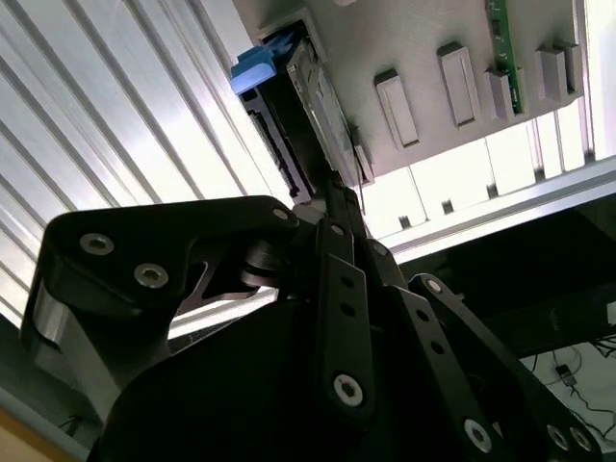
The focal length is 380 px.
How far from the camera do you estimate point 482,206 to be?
0.340 metres

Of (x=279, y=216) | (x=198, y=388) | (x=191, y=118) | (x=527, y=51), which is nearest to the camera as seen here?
(x=198, y=388)

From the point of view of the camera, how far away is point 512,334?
105.0 cm

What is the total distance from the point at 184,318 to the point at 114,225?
37.3 cm

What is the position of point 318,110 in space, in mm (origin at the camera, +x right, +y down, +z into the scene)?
(5, -50, 162)

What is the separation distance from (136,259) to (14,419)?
81.1 cm

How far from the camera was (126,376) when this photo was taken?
0.067m

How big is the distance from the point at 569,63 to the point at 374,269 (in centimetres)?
24.0

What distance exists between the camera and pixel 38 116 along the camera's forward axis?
0.312 meters

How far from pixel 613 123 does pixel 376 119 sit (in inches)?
7.37

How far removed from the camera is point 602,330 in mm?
1034

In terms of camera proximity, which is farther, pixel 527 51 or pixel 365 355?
pixel 527 51

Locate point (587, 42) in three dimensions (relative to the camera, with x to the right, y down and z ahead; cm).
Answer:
(19.8, -13.2, 26.7)

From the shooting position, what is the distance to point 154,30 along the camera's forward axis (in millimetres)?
274

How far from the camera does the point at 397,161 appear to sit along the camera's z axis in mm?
312

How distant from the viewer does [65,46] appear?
0.282 metres

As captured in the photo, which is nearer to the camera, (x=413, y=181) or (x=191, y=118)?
(x=191, y=118)
